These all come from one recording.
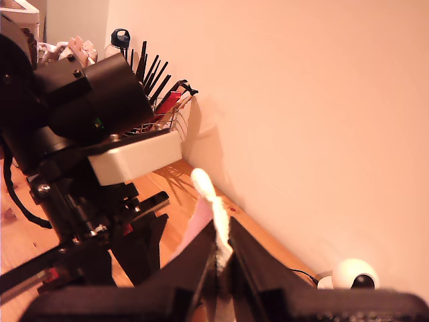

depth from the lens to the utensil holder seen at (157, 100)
Approx. 77.9 cm.
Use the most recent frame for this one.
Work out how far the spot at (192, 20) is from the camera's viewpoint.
Approx. 74.3 cm.
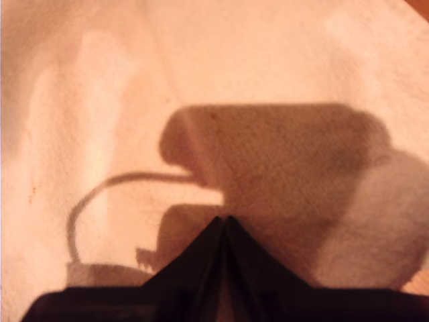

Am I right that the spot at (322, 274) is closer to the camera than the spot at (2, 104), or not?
Yes.
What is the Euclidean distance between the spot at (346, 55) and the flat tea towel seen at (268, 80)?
Approx. 3.3 cm.
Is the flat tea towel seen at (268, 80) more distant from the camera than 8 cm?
Yes.
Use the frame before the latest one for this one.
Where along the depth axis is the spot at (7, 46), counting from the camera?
Approx. 18.9 cm.
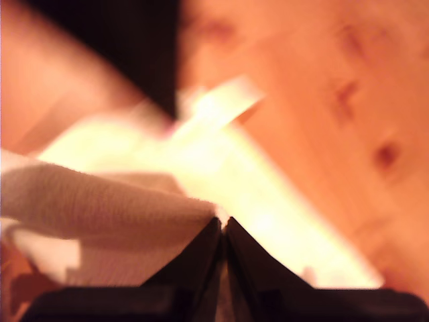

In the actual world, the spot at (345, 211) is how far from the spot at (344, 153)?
Approx. 5.0 cm.
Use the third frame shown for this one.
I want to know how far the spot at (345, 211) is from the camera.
Approx. 24.1 cm.
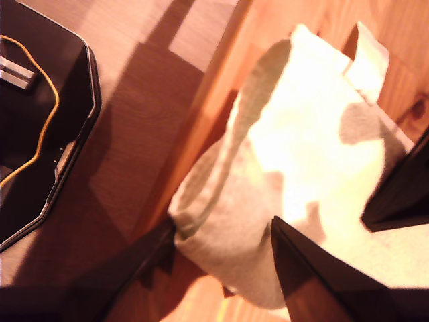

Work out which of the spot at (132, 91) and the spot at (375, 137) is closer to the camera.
The spot at (375, 137).
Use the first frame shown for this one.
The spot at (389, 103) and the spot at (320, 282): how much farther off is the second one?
Approx. 12.2 cm.
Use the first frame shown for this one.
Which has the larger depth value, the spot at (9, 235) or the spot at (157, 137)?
The spot at (9, 235).
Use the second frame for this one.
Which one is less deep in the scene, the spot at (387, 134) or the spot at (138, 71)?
The spot at (387, 134).
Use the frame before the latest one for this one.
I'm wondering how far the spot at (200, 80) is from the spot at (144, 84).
Approx. 14.9 cm.
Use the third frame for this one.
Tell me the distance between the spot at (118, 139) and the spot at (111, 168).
Approx. 2.3 cm.
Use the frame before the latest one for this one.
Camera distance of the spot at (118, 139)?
Approx. 23.3 cm.
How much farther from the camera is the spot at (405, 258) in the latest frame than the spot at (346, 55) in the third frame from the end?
6.4 cm.
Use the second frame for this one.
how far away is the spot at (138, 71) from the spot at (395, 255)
Approx. 14.0 cm.
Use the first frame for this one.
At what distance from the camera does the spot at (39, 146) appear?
Approx. 22.4 cm.
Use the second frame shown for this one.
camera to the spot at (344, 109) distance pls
Approx. 12.5 cm.
